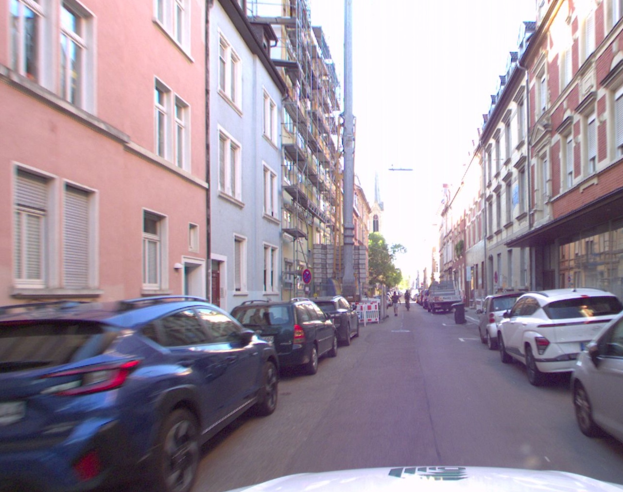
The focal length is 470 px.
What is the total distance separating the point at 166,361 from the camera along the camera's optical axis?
3.93 m

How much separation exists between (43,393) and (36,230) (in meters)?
6.88

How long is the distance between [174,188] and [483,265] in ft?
84.9

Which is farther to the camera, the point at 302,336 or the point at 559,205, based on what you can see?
the point at 559,205

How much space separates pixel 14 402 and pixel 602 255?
14.1m

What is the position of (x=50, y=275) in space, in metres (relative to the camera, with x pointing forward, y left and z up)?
(9.44, 4.32, -0.56)

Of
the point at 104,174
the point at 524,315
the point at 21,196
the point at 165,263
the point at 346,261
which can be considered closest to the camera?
the point at 524,315

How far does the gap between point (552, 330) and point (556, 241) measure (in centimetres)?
1121

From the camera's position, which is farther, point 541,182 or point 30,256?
point 541,182

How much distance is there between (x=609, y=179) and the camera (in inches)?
474

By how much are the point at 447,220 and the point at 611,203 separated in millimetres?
53278

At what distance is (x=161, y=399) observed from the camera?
3.59m

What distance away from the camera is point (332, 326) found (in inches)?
450

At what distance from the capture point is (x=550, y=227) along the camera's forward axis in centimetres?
1384

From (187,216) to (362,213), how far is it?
5624 centimetres

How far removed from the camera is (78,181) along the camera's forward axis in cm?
1008

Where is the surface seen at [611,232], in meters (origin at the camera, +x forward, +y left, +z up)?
(11.76, -8.37, 0.43)

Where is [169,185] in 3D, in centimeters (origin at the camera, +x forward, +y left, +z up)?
(1374, 347, 149)

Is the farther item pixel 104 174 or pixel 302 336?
pixel 104 174

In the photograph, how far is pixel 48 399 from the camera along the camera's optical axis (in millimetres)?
3383

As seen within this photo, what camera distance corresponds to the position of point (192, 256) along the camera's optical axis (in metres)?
14.8

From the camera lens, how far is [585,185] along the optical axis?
1356cm

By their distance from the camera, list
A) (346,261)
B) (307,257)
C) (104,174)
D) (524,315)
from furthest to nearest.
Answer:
(307,257) > (346,261) > (104,174) > (524,315)
